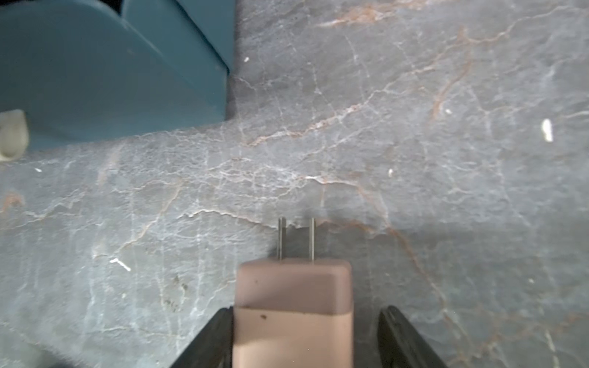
Of the spot at (433,311) and the spot at (105,257), nearest the camera position is the spot at (433,311).
The 3D distance between the spot at (458,44) and the spot at (14,364) comes to 27cm.
From the viewpoint of this photo, the spot at (458,44) is 11cm away.
From where the picture was taken, the spot at (61,283) is about 14cm away.
